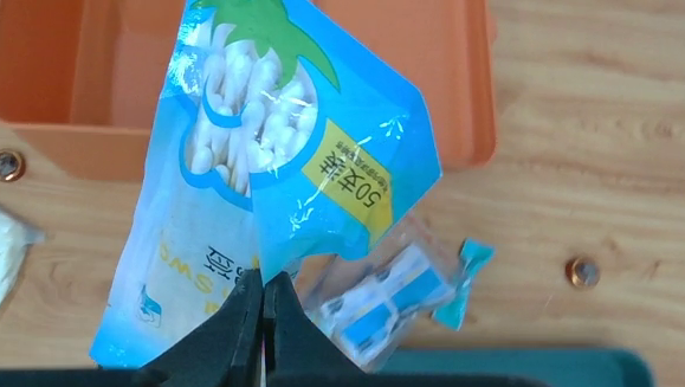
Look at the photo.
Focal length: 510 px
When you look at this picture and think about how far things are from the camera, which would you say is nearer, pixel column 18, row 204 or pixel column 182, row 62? pixel column 182, row 62
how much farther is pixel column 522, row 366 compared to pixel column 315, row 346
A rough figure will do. Estimated 319 mm.
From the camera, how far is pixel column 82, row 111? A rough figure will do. The camera is 394 mm from pixel column 82, row 111.
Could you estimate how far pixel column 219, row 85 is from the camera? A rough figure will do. I'd say 129 mm.
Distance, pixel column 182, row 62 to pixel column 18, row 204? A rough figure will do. About 322 mm apart.
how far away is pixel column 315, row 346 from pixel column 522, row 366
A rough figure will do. approx 366 mm
